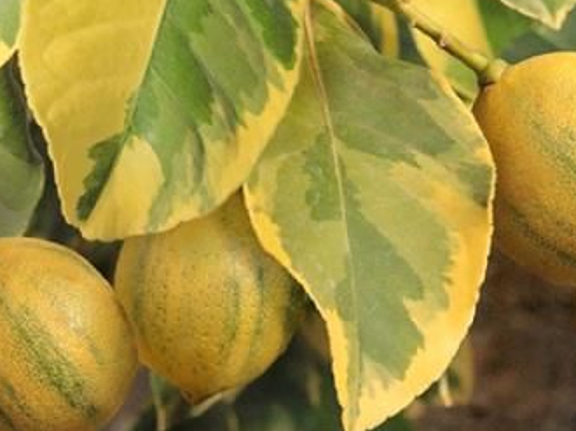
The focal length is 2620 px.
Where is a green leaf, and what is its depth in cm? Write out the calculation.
Location: (376, 217)
Edge pixels: (334, 7), (400, 409)
Span in the image = sqrt((400 - 334)^2 + (409 - 7)^2) = 407 px
Physical span ≈ 9.1 cm
Distance from the camera = focal length * physical span / span in the image = 2620 * 9.1 / 407 = 58.6 cm
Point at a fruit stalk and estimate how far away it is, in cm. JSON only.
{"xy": [414, 20], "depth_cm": 59.8}
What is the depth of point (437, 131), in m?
0.591
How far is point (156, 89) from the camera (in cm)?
55.7
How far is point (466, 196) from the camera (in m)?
0.581
